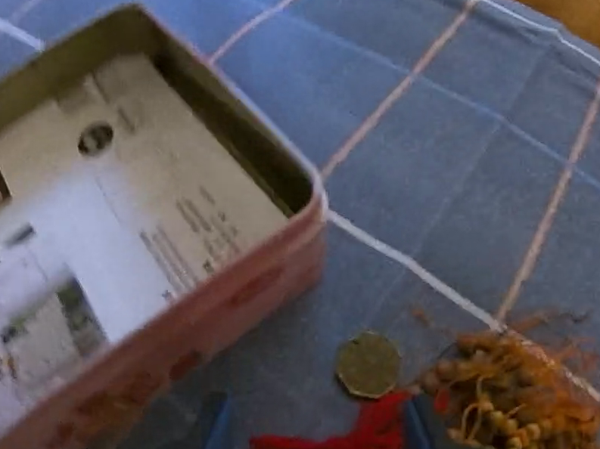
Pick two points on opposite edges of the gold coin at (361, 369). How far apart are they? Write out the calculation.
Actual size ≈ 2.4 cm
Opposite edges: (338, 381), (398, 351)
Size in the image = √((398 − 338)² + (381 − 351)²) = 67 px
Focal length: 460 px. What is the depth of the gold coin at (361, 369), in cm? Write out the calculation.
Depth = focal length × actual size ÷ size in the image = 460 × 2.4 ÷ 67 = 16.5 cm
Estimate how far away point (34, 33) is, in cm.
23.1
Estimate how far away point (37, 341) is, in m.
0.159
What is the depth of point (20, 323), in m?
0.162
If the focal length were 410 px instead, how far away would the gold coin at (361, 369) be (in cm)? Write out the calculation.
Depth = focal length × actual size ÷ size in the image = 410 × 2.4 ÷ 67 = 14.7 cm
